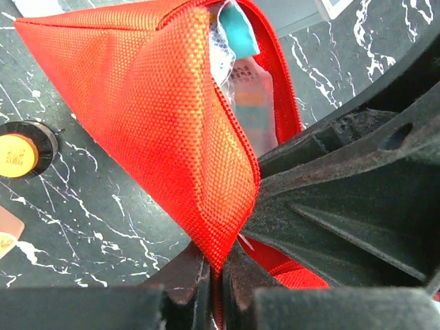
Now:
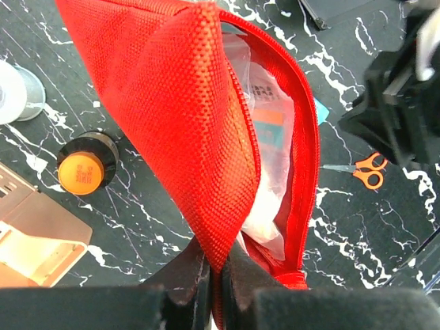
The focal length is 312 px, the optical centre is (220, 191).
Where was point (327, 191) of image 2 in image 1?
hidden
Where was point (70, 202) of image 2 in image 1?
[0, 195]
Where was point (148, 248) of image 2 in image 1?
[85, 246]
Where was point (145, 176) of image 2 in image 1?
[85, 170]
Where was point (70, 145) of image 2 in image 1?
[2, 128]
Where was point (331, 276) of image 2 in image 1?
hidden
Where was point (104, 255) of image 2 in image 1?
[36, 252]
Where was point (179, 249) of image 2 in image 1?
[119, 248]
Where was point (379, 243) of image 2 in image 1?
hidden
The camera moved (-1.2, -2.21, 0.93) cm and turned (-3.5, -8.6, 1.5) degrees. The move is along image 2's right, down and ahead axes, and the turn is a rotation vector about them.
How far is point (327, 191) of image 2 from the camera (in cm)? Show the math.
Same point in image 1: hidden, so can't triangulate
Depth by eye ~ 38.7 cm
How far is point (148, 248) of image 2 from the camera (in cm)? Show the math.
Same point in image 1: (85, 246)
Lens distortion: small
Without the rotation = (85, 246) rotated by (3.5, 8.6, -1.5) degrees = (140, 227)
Shift in y = 227 - 248 = -21 px
Pixels from centre = 227 - 191 = 36 px
Depth = (focal length * move down - pixels from centre * move ahead) / shift = (312 * (-2.21) - 36 * 0.93) / (-21) = (-689.52 - 33.48) / (-21) = -723 / (-21) = 34.4 cm
